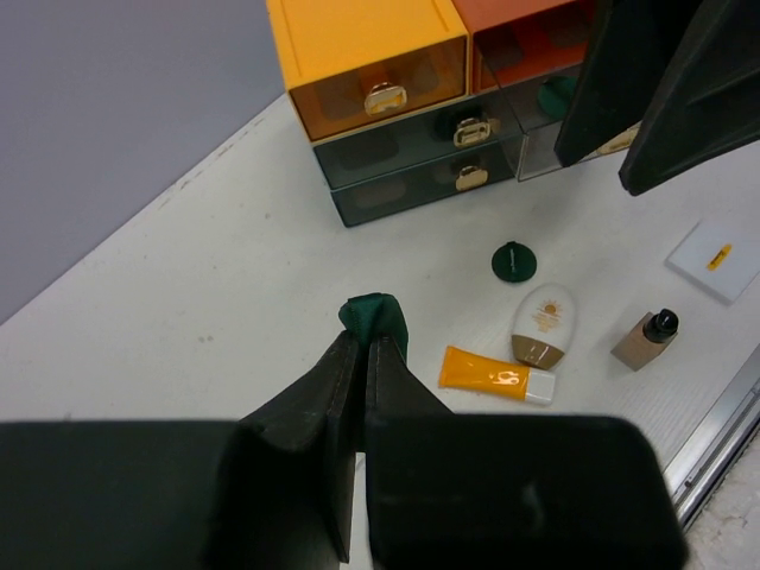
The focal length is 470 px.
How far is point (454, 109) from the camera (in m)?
0.46
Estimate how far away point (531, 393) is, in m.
0.47
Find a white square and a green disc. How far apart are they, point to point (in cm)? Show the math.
White square: pixel (719, 258), depth ≈ 50.1 cm
Green disc: pixel (513, 261), depth ≈ 53.8 cm
Difference across the image ≈ 21.6 cm
Depth difference = 53.8 - 50.1 = 3.7 cm
Distance = √(difference across the image² + depth difference²) = √(21.6² + 3.7²) = 21.9 cm
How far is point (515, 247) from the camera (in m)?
0.55
